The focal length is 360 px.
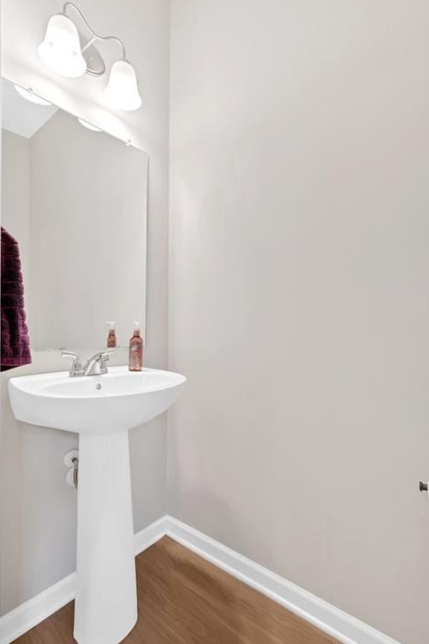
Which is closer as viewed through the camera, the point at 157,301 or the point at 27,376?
the point at 27,376

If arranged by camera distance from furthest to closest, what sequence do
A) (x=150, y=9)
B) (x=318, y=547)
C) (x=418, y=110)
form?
(x=150, y=9)
(x=318, y=547)
(x=418, y=110)

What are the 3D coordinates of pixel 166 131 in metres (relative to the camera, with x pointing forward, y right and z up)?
(1.78, -0.24, 0.94)

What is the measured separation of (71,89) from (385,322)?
4.66ft

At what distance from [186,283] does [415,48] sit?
3.82ft

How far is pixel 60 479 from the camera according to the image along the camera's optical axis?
1.35 metres

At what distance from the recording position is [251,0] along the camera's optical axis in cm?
147

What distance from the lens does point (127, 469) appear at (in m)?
1.23

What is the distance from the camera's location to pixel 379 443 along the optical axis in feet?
3.73

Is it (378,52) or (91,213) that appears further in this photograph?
(91,213)

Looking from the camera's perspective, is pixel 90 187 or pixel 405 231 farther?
pixel 90 187

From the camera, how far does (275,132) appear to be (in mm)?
1388

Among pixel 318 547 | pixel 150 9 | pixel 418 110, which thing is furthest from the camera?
pixel 150 9

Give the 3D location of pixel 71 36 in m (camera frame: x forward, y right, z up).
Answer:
(1.26, -0.49, 0.99)

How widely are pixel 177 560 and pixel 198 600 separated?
24 cm

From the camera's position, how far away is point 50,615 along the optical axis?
1285mm

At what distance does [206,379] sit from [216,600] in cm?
85

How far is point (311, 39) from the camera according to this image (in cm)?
130

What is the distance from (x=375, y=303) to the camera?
3.76ft

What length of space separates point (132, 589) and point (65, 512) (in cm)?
37

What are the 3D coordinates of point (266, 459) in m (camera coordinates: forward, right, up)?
(1.41, 0.21, -0.55)

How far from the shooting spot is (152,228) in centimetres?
172

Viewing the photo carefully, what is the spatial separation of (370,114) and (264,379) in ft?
3.23
